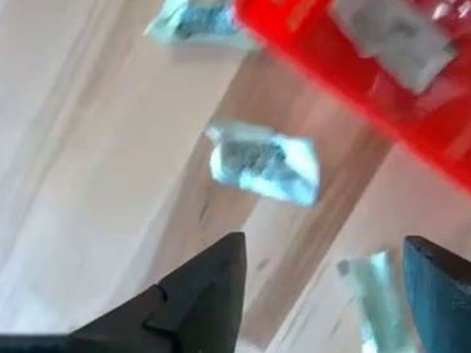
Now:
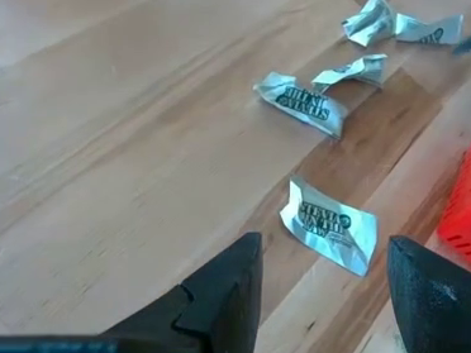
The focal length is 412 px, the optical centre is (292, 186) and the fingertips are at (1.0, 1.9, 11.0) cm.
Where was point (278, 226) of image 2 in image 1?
[211, 179]
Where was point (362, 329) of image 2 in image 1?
[317, 257]
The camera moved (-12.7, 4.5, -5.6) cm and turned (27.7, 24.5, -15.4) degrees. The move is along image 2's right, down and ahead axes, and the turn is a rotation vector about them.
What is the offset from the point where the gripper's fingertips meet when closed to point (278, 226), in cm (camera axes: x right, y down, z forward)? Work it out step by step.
Same point in image 1: (211, 179)
Lens distortion: small
Corrected for the turn = (211, 179) rotated by (-27.7, -24.5, 15.4) degrees = (-55, 356)
Shift in x = -55 - 278 = -333 px
Pixels from centre = -55 - 292 = -347 px
Depth = (focal length · move right - pixels from centre · move ahead) / shift = (412 · (-12.7) - (-347) · (-5.6)) / (-333) = (-5232.4 - 1943.2) / (-333) = -7175.6 / (-333) = 21.5 cm
Right of the camera = (x - centre x) · depth / focal length = (278 - 292) · 21.5 / 412 = -0.7 cm
Down from the camera = (y - centre y) · depth / focal length = (226 - 186) · 21.5 / 412 = 2.1 cm
From the fingertips = (right, down, depth) - fingertips = (-0.7, 2.1, 21.5) - (1.0, 1.9, 11.0) = (-1.7, 0.2, 10.5) cm
Would the fingertips close on that exact spot? no
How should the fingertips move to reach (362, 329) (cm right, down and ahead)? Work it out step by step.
Same point in image 1: (317, 257)
Lens distortion: small
Corrected for the turn = (317, 257) rotated by (-27.7, -24.5, 15.4) degrees = (52, 499)
Shift in x = 52 - 362 = -310 px
Pixels from centre = 52 - 292 = -240 px
Depth = (focal length · move right - pixels from centre · move ahead) / shift = (412 · (-12.7) - (-240) · (-5.6)) / (-310) = (-5232.4 - 1344) / (-310) = -6576.4 / (-310) = 21.2 cm
Right of the camera = (x - centre x) · depth / focal length = (362 - 292) · 21.2 / 412 = 3.6 cm
Down from the camera = (y - centre y) · depth / focal length = (329 - 186) · 21.2 / 412 = 7.4 cm
From the fingertips = (right, down, depth) - fingertips = (3.6, 7.4, 21.2) - (1.0, 1.9, 11.0) = (2.6, 5.5, 10.2) cm
Would the fingertips close on that exact spot? no
